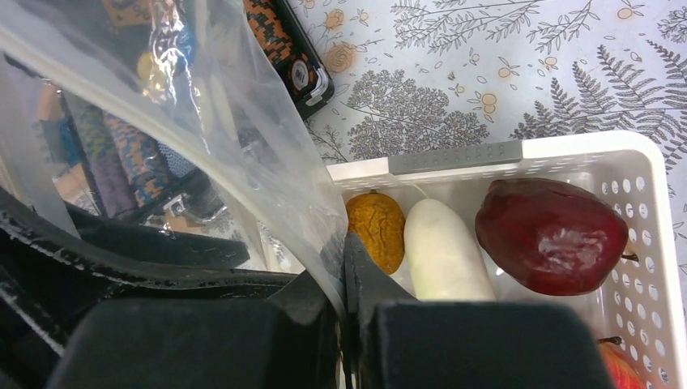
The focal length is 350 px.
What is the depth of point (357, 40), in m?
0.327
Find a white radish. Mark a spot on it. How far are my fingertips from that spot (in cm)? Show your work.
Where the fingertips would meet: at (344, 241), depth ≈ 14.9 cm
White radish: at (450, 275), depth ≈ 23.6 cm
Forward = object depth − fingertip depth = 23.6 − 14.9 = 8.7 cm
Right of the fingertips ≈ 7.0 cm
Down from the fingertips ≈ 3.4 cm
Straight-line distance = √(forward² + right² + down²) = √(8.7² + 7.0² + 3.4²) = 11.7 cm
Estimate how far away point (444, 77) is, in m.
0.299
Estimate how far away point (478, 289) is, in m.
0.233
